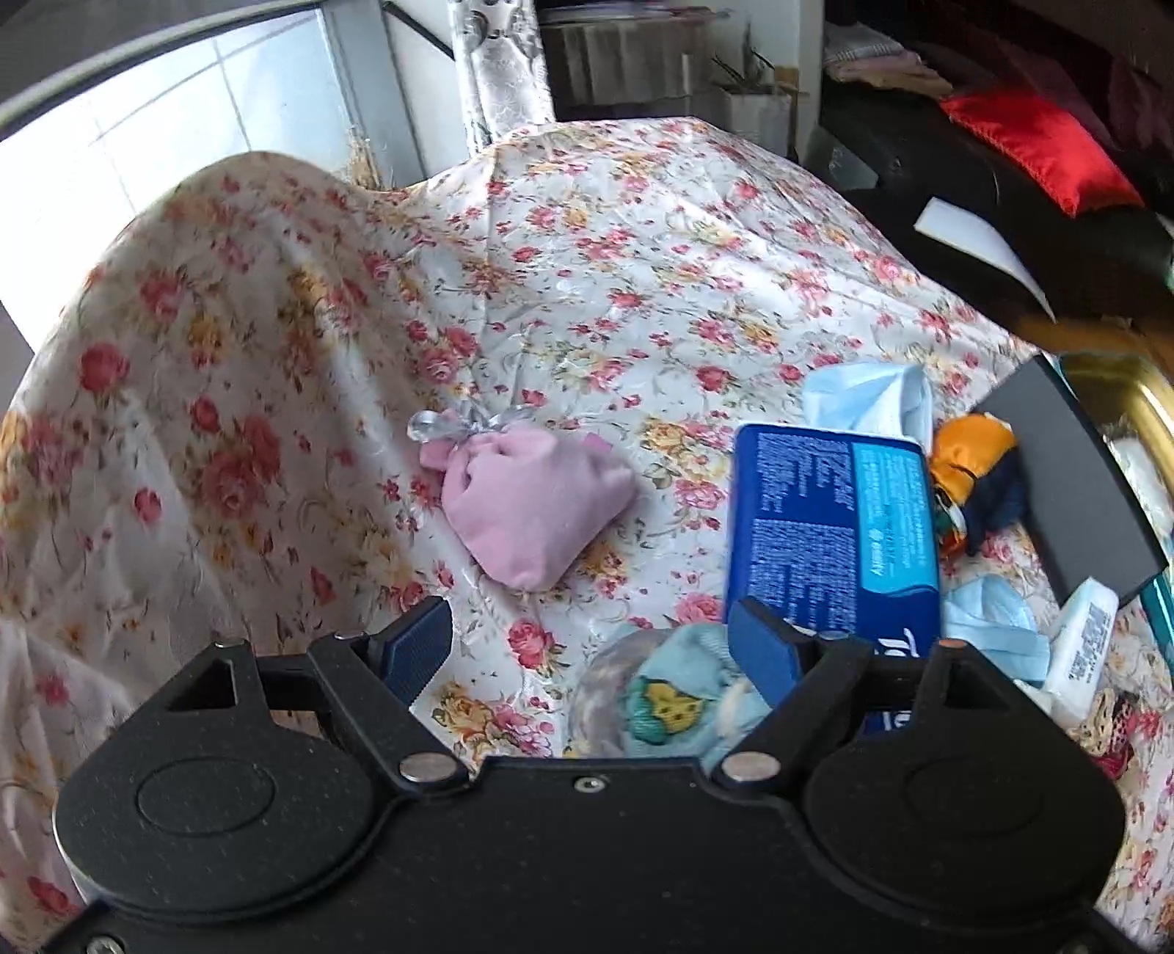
- Toward which side of the frame must the pink bag at 527,494 be moved to get to the floral cloth at 210,461? Say left or right.
- left
- In image coordinates, is the blue packet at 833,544 located right or left of the pink bag at 527,494?
- right
- Is the pink bag at 527,494 wider than 37 millimetres across?
- yes
